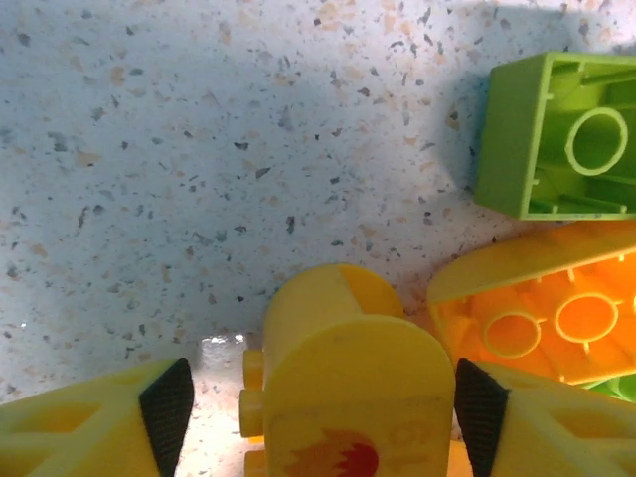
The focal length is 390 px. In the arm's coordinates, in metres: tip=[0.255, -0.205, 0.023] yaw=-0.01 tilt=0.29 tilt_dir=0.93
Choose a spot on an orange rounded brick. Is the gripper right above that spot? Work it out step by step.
Orange rounded brick: pixel (344, 378)
Where the gripper would land: (323, 380)
Error right in the image ≈ 0.001 m
Error up in the image ≈ 0.013 m
Image right, in the arm's axes = (cos(yaw), sin(yaw)) = (cos(-0.01), sin(-0.01)) = (1.000, -0.010)
Image up, in the arm's axes = (-sin(yaw), cos(yaw)) = (0.010, 1.000)
Move = error right * image right + error up * image up = 0.001 * (1.000, -0.010) + 0.013 * (0.010, 1.000) = (0.001, 0.013) m
Goal = tip + move = (0.255, -0.205) + (0.001, 0.013) = (0.256, -0.192) m
Length of the move = sqrt(0.001^2 + 0.013^2) = 0.013 m
Lined up (within 0.02 m)? 0.013 < 0.02, so yes
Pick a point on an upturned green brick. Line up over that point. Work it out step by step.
Upturned green brick: pixel (556, 139)
Where the gripper would land: (323, 380)
Error right in the image ≈ 0.047 m
Error up in the image ≈ 0.056 m
Image right, in the arm's axes = (cos(yaw), sin(yaw)) = (cos(-0.01), sin(-0.01)) = (1.000, -0.010)
Image up, in the arm's axes = (-sin(yaw), cos(yaw)) = (0.010, 1.000)
Move = error right * image right + error up * image up = 0.047 * (1.000, -0.010) + 0.056 * (0.010, 1.000) = (0.048, 0.056) m
Goal = tip + move = (0.255, -0.205) + (0.048, 0.056) = (0.303, -0.149) m
Length of the move = sqrt(0.048^2 + 0.056^2) = 0.074 m
Already lined up (within 0.02 m)? 0.074 >= 0.02, so no
